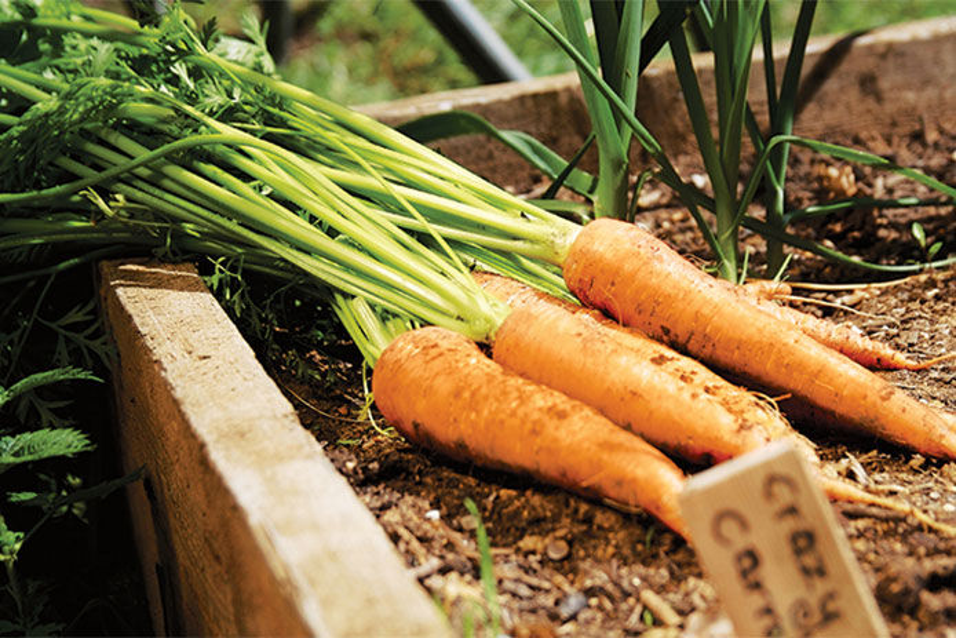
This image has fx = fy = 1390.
As seen in the photo, which lies farther from the camera: the spot at (623, 528) or the spot at (177, 167)?
a) the spot at (177, 167)
b) the spot at (623, 528)
Answer: a)
What's the distance between the spot at (532, 321) and the carrot at (630, 378)?
a) 1.0 inches
b) 3.3 inches
c) 1.8 inches
Answer: c)
What distance is there between the spot at (422, 503) and the spot at (177, 167)?
a) 7.4 inches
b) 4.3 inches
c) 22.5 inches
d) 12.9 inches
Answer: a)
Check whether the distance from the camera to the carrot at (630, 378) exceeds 9.5 inches.
a) Yes
b) No
Answer: a)
